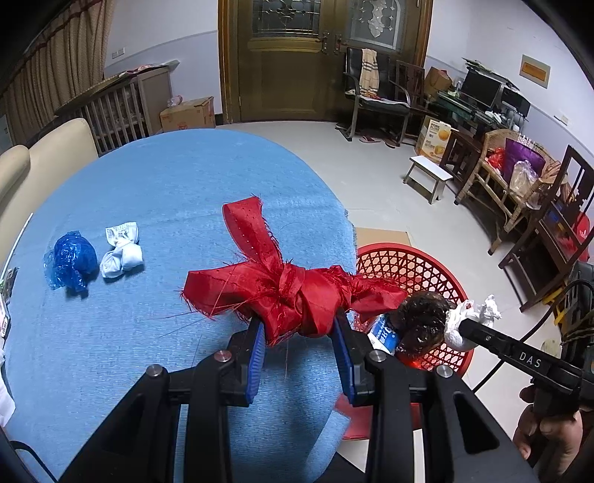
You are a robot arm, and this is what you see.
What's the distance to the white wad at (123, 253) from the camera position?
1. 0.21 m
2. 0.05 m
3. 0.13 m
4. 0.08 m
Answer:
1
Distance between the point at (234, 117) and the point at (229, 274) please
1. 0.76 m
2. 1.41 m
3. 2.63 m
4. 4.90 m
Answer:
3
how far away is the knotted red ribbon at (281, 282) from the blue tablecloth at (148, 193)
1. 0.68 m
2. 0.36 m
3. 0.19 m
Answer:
2
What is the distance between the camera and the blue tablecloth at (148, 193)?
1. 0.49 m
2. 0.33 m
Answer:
2
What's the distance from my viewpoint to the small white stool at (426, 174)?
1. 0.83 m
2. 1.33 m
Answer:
2
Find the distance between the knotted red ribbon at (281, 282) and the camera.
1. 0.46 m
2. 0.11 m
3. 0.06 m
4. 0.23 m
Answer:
2
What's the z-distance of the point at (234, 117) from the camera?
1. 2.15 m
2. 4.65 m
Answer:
1
